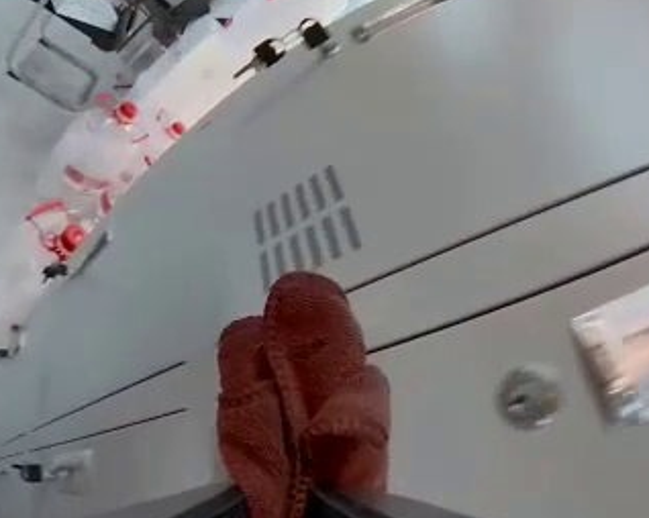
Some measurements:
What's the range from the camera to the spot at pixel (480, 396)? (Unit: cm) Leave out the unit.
10.1
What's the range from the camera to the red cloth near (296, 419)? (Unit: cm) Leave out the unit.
8.9
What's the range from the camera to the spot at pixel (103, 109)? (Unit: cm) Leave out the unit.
93.8
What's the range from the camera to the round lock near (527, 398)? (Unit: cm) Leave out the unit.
9.3
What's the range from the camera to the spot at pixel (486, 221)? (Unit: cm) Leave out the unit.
13.2
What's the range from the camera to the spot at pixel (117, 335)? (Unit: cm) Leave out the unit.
24.1
